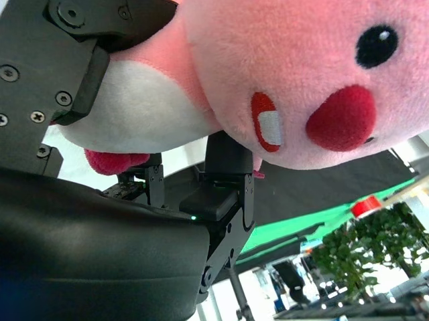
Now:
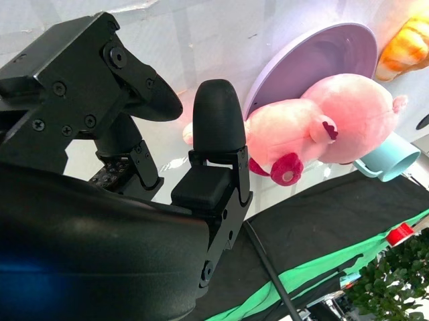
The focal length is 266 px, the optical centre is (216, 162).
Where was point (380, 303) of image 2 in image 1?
[340, 266]
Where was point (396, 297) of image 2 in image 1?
[356, 262]
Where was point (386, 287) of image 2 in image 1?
[349, 252]
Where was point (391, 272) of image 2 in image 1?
[357, 239]
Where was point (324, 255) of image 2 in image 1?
[279, 221]
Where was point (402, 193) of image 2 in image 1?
[378, 164]
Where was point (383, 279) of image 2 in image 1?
[348, 245]
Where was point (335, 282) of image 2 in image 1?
[295, 246]
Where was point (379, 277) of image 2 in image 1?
[344, 243]
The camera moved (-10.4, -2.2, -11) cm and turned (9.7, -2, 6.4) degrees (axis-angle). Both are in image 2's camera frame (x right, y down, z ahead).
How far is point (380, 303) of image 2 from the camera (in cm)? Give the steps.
In image 1: (340, 266)
Lens distortion: small
Corrected for the turn = (340, 266) rotated by (-9.7, 2, -6.4) degrees = (377, 308)
Shift in y = 308 - 303 = 5 px, too small to triangulate
Depth by eye ≈ 340.2 cm
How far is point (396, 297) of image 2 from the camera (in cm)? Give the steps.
In image 1: (356, 262)
Lens distortion: small
Corrected for the turn = (356, 262) rotated by (-9.7, 2, -6.4) degrees = (394, 301)
Shift in y = 301 - 297 = 4 px, too small to triangulate
Depth by eye ≈ 329.5 cm
